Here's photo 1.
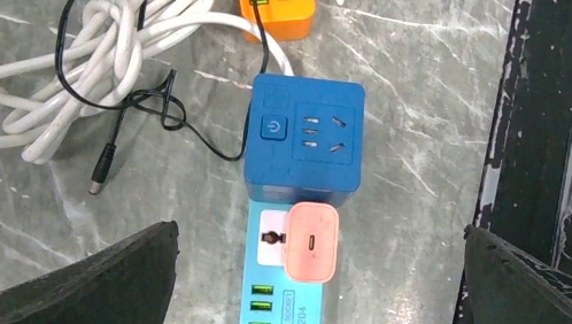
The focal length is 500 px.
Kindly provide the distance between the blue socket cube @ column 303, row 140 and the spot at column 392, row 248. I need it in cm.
Approximately 12.7 centimeters.
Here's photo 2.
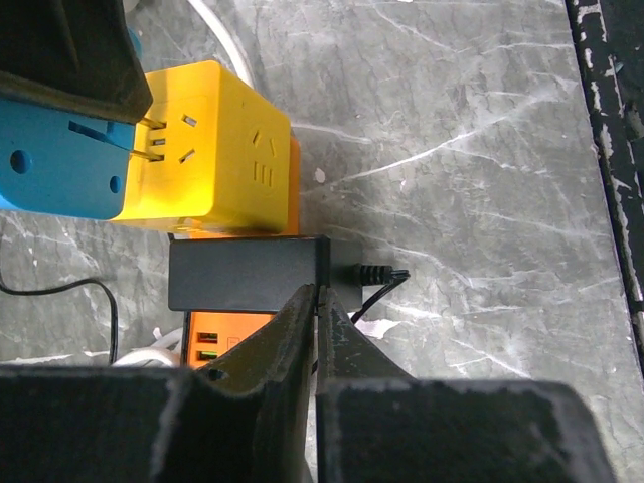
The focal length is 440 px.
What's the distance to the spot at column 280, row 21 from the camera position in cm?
Approximately 25.9 centimeters.
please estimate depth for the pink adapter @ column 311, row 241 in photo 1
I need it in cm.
Approximately 26.4 centimeters.
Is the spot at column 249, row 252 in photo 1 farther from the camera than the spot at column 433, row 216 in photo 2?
Yes.
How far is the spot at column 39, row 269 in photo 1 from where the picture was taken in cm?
Approximately 32.5 centimeters.
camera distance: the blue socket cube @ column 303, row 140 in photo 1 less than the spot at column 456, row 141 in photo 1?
Yes.
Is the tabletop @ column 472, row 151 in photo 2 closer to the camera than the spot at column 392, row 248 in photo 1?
Yes.
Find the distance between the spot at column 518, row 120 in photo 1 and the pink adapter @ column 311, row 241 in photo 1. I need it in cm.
Approximately 20.2 centimeters.
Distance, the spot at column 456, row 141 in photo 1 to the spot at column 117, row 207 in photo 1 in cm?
Approximately 23.9 centimeters.
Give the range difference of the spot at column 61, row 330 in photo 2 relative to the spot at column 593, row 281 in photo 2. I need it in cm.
Approximately 11.5 centimeters.
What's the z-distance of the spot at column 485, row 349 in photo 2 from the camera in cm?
Approximately 20.3 centimeters.
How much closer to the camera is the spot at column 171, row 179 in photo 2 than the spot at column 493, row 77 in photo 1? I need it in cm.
20.2 centimeters.
